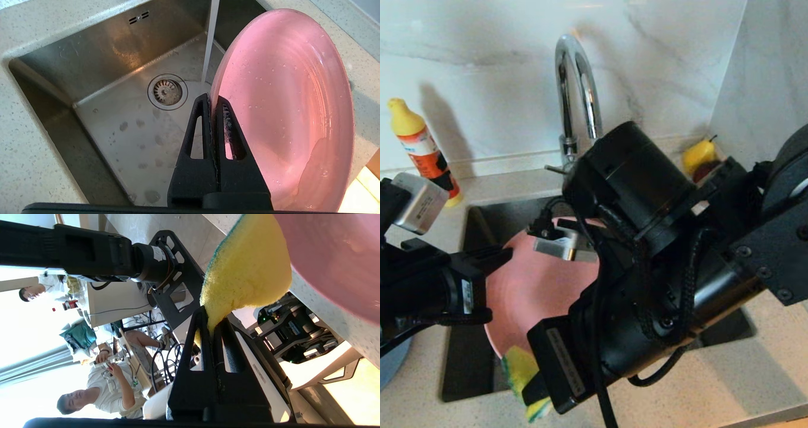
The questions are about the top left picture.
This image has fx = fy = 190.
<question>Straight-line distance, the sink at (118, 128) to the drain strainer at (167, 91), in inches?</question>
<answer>~6.6in</answer>
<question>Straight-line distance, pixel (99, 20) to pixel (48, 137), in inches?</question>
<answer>~9.4in</answer>
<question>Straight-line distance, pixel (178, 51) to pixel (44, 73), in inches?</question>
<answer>~14.4in</answer>
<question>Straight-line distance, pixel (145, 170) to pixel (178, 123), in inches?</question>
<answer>~5.9in</answer>
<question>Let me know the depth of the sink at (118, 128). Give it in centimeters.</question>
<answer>~51.7cm</answer>
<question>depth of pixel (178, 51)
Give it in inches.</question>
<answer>~24.6in</answer>
